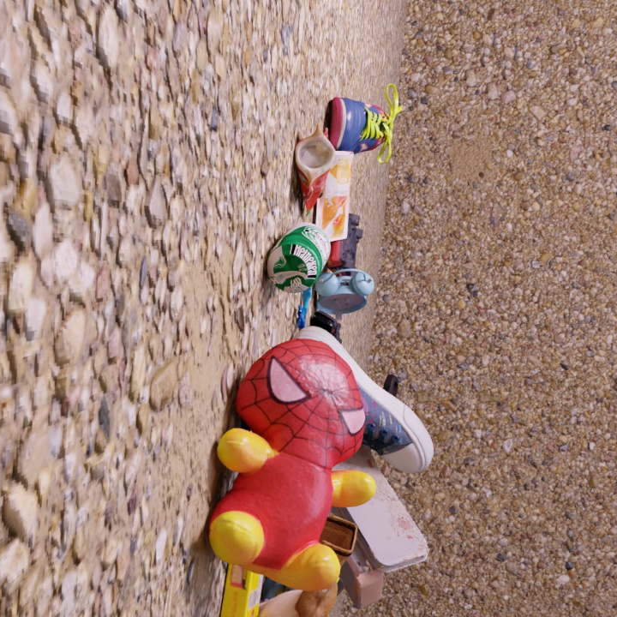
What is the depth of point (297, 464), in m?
0.632
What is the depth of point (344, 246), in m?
1.165
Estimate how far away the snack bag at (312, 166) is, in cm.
92.4
